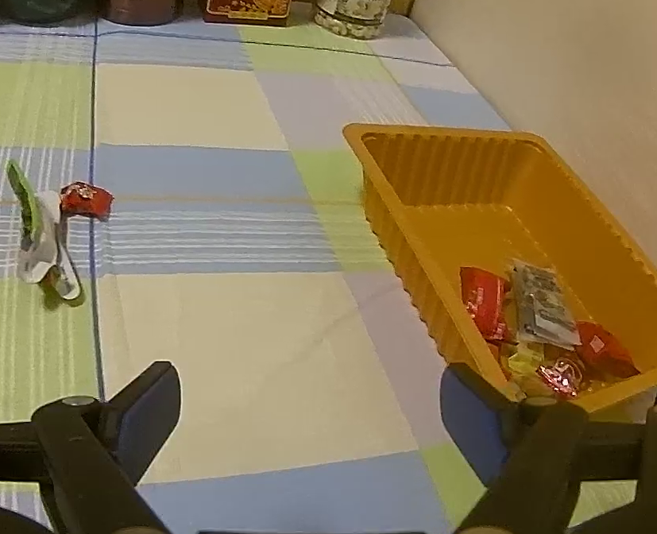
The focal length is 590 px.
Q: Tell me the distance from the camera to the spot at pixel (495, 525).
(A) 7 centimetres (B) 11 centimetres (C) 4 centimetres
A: A
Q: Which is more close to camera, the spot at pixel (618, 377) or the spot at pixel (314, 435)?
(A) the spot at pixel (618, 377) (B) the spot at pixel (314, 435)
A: B
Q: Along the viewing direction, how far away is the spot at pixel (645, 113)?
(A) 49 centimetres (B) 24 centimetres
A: A
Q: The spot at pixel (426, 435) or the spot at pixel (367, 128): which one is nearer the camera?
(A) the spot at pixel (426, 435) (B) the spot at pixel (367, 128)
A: A
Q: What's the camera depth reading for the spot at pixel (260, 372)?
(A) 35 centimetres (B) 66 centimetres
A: A
